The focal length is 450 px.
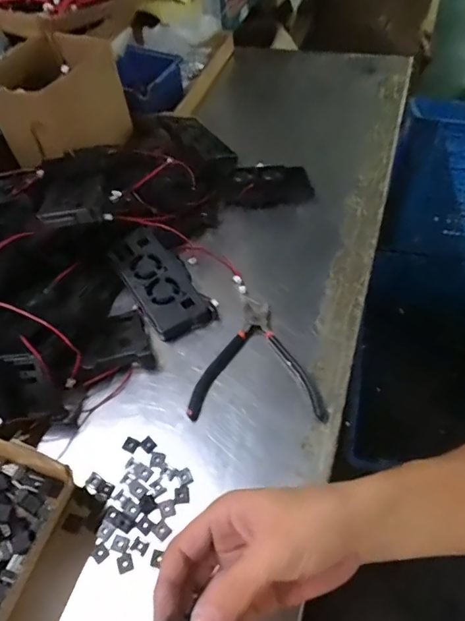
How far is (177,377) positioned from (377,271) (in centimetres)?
92.5

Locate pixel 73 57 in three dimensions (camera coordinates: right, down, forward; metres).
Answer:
(-0.201, -0.320, 0.566)

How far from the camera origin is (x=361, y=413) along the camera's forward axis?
4.007ft

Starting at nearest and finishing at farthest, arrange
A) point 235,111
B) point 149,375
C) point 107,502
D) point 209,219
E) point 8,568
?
point 8,568 → point 107,502 → point 149,375 → point 209,219 → point 235,111

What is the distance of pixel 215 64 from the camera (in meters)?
1.01

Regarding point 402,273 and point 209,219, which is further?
point 402,273

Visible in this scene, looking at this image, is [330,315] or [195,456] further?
[330,315]

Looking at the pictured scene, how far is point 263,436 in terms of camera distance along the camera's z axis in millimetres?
408

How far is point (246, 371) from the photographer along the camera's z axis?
456 millimetres

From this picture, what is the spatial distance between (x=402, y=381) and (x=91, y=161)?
91.9 centimetres

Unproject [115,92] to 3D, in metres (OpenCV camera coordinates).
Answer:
(-0.175, -0.325, 0.669)

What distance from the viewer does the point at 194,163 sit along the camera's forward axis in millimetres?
651

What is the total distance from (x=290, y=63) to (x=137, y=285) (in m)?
0.73

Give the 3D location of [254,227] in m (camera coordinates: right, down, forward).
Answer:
(0.029, -0.109, 0.590)

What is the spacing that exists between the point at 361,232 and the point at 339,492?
1.204ft

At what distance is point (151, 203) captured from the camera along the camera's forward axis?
23.41 inches

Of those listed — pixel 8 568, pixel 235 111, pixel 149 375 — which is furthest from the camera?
pixel 235 111

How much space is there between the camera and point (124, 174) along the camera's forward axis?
598mm

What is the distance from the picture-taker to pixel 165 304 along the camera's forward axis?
0.49m

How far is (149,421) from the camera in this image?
42.7 cm

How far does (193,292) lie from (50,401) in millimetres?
185

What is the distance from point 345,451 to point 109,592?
0.60 meters

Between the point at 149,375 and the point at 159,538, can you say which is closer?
the point at 159,538
